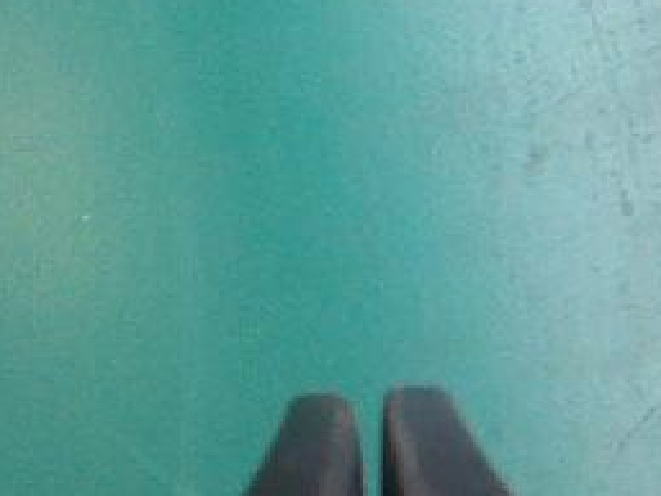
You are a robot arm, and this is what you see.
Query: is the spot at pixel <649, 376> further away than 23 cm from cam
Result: Yes.
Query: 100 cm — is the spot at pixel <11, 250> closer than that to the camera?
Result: Yes.
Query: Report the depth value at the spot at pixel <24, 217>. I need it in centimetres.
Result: About 44.9 cm from the camera.
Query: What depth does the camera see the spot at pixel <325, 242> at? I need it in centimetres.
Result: The depth is 42.1 cm.
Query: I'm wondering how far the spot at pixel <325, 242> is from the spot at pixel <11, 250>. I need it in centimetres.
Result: ~11.2 cm
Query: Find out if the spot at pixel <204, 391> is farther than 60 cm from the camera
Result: No.
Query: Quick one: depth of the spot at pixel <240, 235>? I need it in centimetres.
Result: Close to 42.9 cm.
